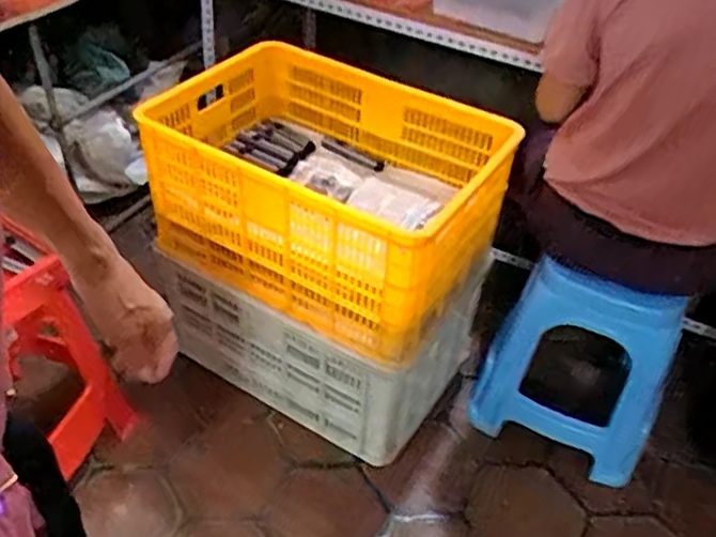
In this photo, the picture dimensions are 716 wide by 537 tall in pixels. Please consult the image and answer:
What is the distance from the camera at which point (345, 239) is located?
1.112 metres

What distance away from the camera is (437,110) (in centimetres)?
137.7

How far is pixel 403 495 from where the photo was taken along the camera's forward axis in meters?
1.369

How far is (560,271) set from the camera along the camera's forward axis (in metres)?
1.231

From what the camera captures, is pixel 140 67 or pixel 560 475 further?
pixel 140 67

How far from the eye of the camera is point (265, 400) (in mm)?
1505

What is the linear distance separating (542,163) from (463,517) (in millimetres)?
697

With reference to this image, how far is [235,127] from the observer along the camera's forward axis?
1.487 metres

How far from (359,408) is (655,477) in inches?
23.70

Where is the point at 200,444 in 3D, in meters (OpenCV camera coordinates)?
(-0.328, 0.366, 1.441)

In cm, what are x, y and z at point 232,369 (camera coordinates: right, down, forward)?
(-27.6, 22.2, 152.3)

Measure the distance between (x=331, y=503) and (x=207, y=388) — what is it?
14.89 inches

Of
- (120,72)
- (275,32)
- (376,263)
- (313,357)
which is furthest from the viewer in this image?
(275,32)

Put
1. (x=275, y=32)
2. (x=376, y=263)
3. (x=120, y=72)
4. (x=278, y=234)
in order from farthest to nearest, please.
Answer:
(x=275, y=32), (x=120, y=72), (x=278, y=234), (x=376, y=263)

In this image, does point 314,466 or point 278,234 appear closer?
point 278,234

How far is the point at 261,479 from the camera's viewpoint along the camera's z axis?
1.400 m

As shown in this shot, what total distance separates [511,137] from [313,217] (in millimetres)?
430

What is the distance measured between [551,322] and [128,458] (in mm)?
877

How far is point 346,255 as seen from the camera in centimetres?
113.4

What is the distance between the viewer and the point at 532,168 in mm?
1374

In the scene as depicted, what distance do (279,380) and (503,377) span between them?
47.8 cm

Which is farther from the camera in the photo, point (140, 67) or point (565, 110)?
point (140, 67)

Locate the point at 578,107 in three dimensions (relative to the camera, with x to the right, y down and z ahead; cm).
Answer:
(35.1, -25.6, 110.0)
